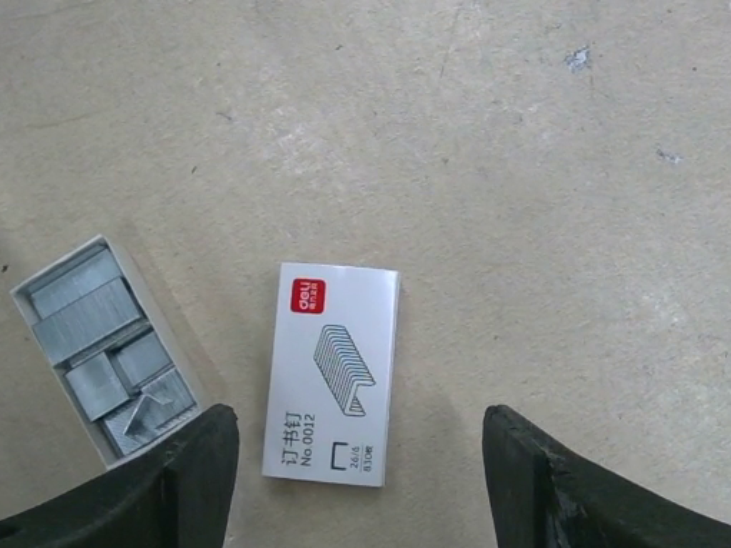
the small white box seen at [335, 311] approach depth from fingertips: 2.3 centimeters
